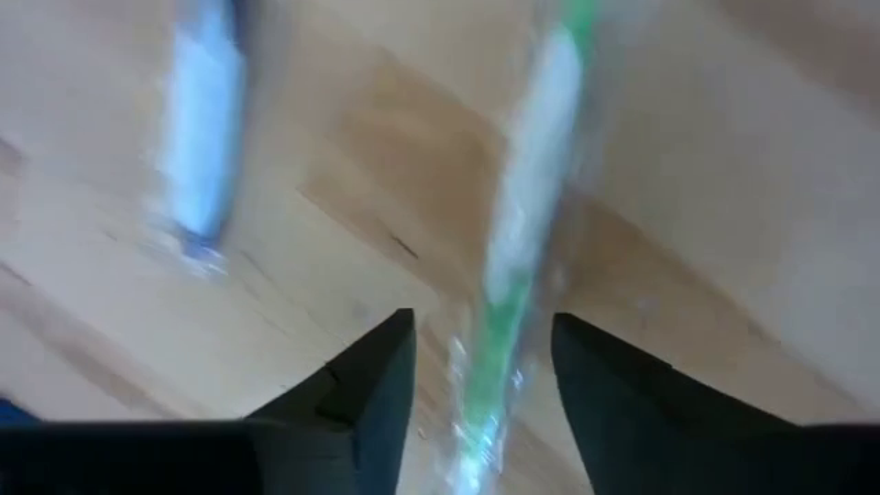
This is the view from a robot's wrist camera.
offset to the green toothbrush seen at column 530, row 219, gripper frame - right: 1.1 centimetres, up: 2.6 centimetres, forward: 0.7 centimetres
